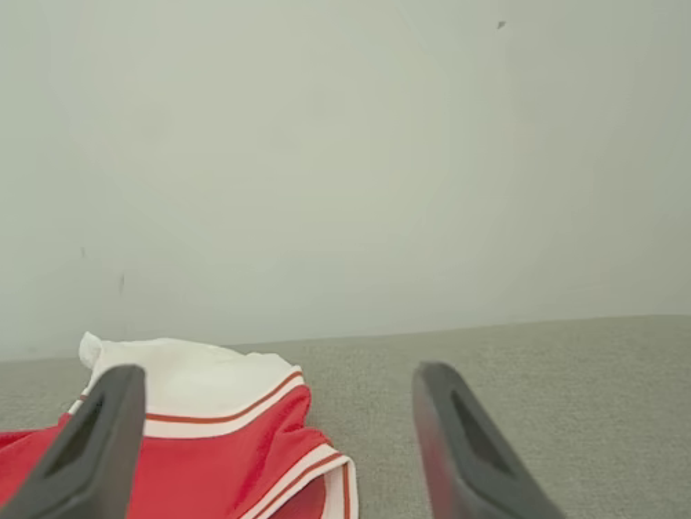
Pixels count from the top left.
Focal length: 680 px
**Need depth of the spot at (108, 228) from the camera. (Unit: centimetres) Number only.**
65.7

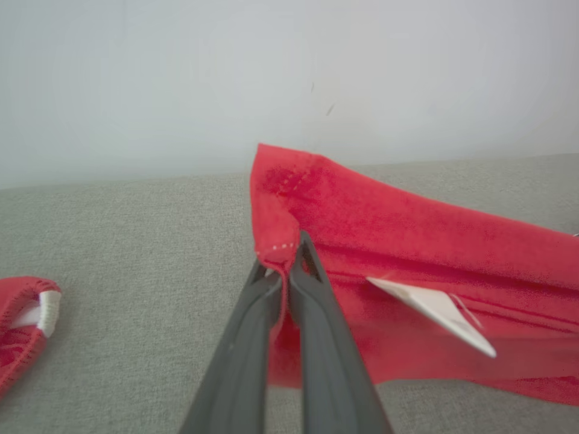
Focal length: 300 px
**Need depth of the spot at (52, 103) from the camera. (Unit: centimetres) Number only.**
35.7

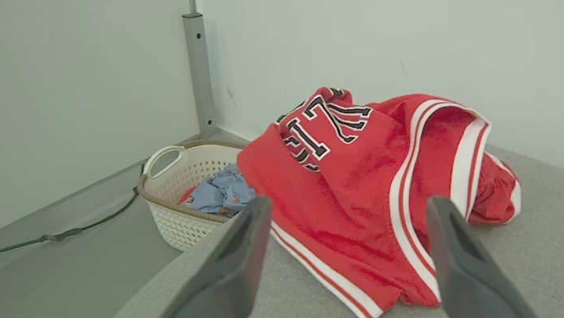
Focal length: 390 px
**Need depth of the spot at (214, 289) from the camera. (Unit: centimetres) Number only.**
7.9

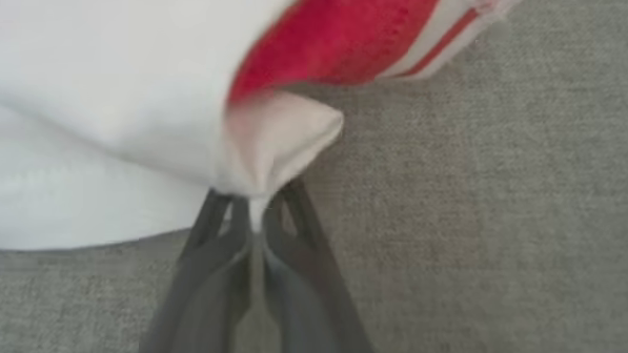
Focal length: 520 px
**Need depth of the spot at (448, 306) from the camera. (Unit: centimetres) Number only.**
10.7

